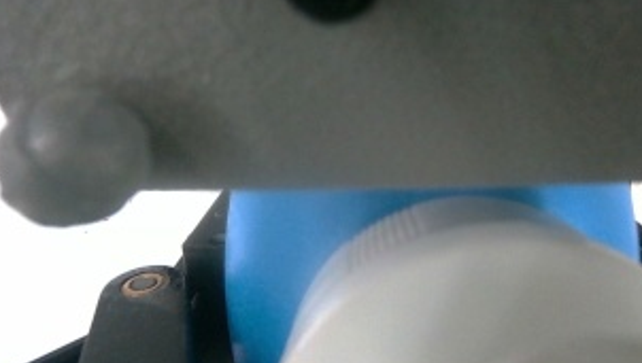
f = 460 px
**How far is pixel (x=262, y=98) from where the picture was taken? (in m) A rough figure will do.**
Looks like 0.04 metres.

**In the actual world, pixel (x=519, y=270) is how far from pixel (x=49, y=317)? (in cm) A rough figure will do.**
~37 centimetres

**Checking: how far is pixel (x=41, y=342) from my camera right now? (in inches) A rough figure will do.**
The depth is 14 inches.

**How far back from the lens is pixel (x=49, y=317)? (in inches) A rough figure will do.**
I'd say 14 inches.

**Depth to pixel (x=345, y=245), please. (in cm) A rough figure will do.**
The depth is 7 centimetres.

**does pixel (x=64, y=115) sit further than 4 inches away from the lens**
No.

